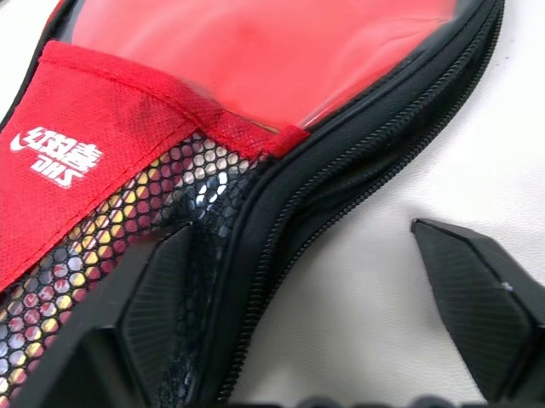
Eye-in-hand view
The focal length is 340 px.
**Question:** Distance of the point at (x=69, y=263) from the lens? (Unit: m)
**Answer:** 0.096 metres

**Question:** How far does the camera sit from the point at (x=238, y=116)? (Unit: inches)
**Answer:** 4.0 inches

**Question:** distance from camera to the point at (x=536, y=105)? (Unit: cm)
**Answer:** 11.4 centimetres

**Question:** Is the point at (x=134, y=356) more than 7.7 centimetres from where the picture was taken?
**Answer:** no

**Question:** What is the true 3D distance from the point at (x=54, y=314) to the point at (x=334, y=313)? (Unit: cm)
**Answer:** 8.0 centimetres

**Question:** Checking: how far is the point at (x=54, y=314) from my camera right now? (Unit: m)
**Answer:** 0.091 metres

